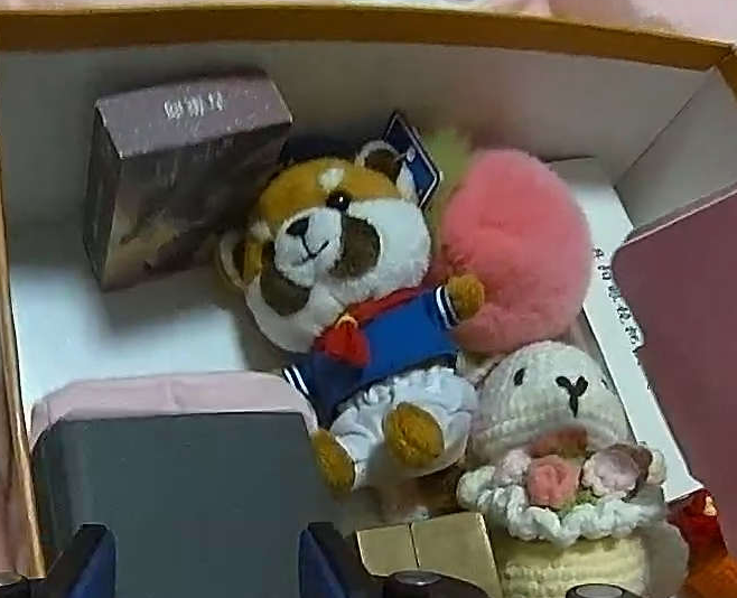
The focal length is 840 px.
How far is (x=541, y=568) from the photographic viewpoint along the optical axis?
24.1 centimetres

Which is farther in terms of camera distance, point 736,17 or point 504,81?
point 736,17

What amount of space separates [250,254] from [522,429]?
0.367ft

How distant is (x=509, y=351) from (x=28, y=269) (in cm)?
18.3

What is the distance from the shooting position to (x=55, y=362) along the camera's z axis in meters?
0.28

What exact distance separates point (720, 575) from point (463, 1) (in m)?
0.32

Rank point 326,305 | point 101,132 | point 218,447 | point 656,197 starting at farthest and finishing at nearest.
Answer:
point 656,197 → point 326,305 → point 101,132 → point 218,447

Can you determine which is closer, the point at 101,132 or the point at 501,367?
the point at 101,132

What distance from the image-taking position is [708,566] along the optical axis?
311 mm

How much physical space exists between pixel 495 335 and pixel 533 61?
0.10m

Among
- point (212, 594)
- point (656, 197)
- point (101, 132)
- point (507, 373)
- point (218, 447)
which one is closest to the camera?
point (212, 594)

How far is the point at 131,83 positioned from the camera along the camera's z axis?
0.25 meters

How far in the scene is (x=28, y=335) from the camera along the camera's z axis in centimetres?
28.1

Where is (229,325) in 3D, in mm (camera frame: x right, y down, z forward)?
(-52, 10, 310)

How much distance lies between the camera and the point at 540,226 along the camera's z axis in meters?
0.31

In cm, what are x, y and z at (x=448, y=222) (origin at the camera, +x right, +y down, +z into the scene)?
(2.9, -2.8, 30.0)

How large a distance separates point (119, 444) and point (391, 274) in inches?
4.60

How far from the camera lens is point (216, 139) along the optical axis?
24.7 cm

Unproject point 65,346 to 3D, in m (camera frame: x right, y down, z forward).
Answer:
(-0.108, 0.017, 0.284)

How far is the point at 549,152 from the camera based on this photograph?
0.37 meters

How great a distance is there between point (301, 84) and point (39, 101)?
87 millimetres

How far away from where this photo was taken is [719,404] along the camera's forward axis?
0.702ft
